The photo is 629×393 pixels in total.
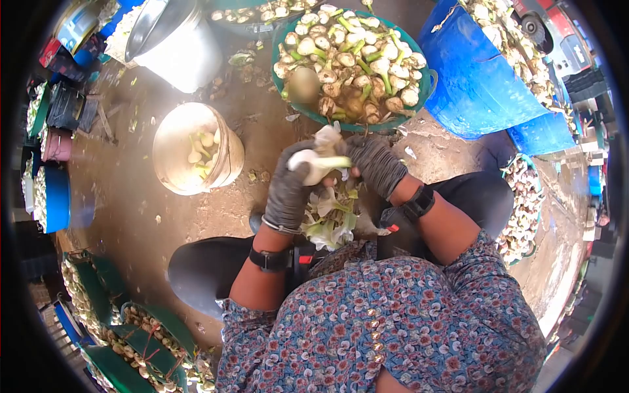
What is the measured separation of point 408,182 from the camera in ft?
0.947

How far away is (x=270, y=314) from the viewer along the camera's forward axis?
275 mm

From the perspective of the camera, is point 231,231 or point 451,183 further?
point 231,231

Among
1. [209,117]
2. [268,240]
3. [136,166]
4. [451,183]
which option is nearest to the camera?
[268,240]

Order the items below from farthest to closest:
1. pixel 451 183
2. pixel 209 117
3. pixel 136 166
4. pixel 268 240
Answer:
1. pixel 136 166
2. pixel 209 117
3. pixel 451 183
4. pixel 268 240

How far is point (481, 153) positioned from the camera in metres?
0.760

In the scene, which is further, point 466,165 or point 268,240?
point 466,165

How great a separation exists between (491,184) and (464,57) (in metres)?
0.391

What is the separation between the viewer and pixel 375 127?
0.545 metres

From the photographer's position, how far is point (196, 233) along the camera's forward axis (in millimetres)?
702

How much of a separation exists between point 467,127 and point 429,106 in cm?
18.7

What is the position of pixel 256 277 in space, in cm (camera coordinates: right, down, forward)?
(-9.7, 14.5, 28.3)

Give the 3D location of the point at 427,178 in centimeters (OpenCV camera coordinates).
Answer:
(44.3, -2.7, 73.0)

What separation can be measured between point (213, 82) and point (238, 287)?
801mm

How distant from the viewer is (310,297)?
0.241 m

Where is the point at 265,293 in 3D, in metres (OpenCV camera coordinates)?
(-0.085, 0.175, 0.282)

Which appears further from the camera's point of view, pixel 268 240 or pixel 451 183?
pixel 451 183

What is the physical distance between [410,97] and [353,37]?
26.9 cm

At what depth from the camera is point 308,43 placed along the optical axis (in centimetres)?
48.3

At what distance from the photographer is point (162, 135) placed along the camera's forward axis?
0.468m

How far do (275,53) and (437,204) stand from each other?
23.96 inches

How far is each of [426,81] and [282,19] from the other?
557 mm

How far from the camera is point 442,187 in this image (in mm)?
402
